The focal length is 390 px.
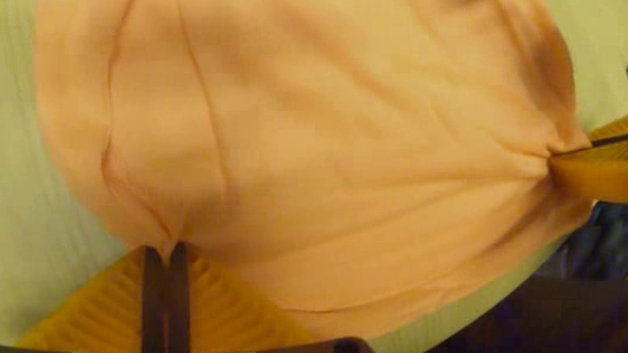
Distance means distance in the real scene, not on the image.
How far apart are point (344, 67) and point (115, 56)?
0.10 metres

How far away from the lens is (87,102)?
0.13 meters

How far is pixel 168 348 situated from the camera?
86 millimetres

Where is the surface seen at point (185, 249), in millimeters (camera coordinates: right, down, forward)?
(-48, 35, 144)

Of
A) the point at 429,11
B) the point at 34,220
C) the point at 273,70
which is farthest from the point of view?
the point at 429,11

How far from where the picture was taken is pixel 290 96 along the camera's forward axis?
0.530 ft

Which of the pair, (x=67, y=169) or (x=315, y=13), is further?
(x=315, y=13)

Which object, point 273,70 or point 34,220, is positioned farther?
point 273,70

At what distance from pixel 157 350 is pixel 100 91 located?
0.12 meters

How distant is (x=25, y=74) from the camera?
0.390 feet

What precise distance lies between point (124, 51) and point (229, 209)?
90mm

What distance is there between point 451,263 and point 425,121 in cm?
9.0

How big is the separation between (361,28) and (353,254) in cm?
12.1

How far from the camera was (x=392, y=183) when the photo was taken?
0.599 ft

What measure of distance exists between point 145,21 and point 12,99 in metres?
0.07

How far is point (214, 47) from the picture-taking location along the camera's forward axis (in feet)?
0.49

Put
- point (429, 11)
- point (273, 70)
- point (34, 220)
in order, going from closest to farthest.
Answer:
point (34, 220) → point (273, 70) → point (429, 11)

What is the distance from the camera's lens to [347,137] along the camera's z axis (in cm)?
17.1

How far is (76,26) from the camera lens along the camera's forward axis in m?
0.12

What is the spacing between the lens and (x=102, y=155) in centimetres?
13.2

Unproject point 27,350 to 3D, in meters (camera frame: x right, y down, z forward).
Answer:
(-0.058, 0.053, 0.062)

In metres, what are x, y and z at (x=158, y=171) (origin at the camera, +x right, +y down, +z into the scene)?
(-0.061, -0.001, 0.142)

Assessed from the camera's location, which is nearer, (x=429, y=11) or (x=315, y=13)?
(x=315, y=13)
